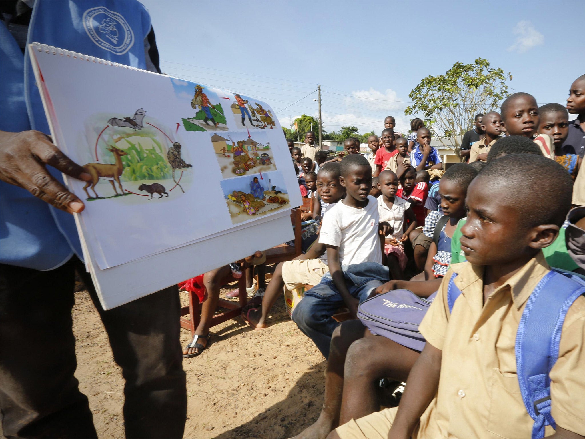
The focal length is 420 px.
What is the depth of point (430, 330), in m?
1.050
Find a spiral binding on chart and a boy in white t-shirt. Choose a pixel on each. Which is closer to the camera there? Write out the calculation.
Spiral binding on chart: pixel (83, 57), depth ≈ 82.2 cm
Boy in white t-shirt: pixel (346, 252), depth ≈ 191.9 cm
Comparison: 82.2 < 191.9
Closer: spiral binding on chart
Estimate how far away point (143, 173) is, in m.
0.911
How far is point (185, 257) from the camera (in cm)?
94.4
